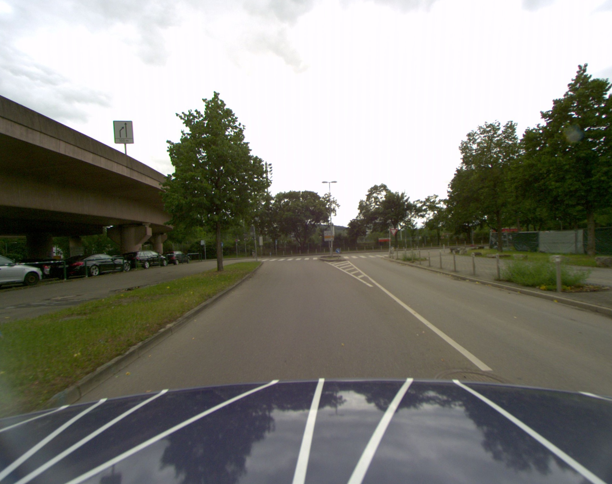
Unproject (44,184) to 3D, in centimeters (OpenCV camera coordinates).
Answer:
(-1609, -356, 1739)

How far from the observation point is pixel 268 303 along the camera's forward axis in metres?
7.79

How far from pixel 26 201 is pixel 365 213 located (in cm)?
4862

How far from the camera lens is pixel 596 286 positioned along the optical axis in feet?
24.2

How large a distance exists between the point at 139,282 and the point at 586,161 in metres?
23.2

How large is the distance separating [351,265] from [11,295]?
57.9 ft

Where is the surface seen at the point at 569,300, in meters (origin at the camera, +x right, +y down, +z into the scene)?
(6.46, 1.43, 5.94)

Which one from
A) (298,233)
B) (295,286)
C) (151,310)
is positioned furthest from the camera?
(298,233)

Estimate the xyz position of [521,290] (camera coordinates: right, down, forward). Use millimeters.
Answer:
(6326, 1431, 7224)

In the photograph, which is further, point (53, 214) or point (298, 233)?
point (298, 233)

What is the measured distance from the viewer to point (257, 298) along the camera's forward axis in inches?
342

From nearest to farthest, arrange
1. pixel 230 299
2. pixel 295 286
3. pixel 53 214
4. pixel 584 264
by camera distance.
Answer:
pixel 230 299, pixel 295 286, pixel 584 264, pixel 53 214

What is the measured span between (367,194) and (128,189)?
150 ft

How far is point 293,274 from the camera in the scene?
49.8ft

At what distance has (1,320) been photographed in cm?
684

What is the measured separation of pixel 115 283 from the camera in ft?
42.2

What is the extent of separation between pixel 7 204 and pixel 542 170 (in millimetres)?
28758

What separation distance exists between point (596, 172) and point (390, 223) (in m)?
40.6

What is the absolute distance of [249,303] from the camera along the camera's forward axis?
7964 millimetres

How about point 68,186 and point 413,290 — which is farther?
point 68,186

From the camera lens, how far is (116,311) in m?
6.53

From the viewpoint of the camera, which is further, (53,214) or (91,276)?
(53,214)

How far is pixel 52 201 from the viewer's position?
17873 mm
